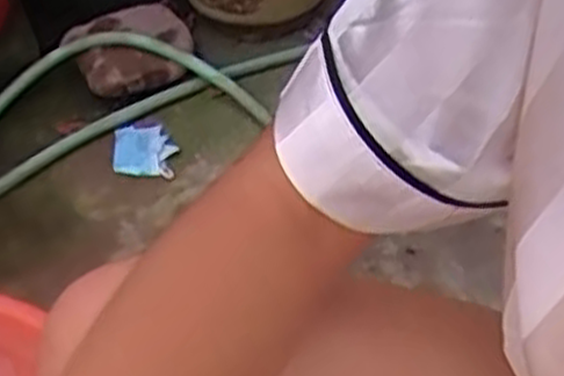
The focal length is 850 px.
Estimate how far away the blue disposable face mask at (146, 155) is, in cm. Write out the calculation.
Opposite edges: (112, 151), (179, 151)
Real span ≈ 9.1 cm
Span in pixels = 179 − 112 = 67 px
Depth = focal length × real span / span in pixels = 850 × 9.1 / 67 = 115.4 cm
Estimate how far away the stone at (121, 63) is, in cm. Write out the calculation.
Opposite edges: (79, 69), (190, 31)
Real span ≈ 17.3 cm
Span in pixels = √((190 − 79)² + (69 − 31)²) = 117 px
Depth = focal length × real span / span in pixels = 850 × 17.3 / 117 = 125.7 cm
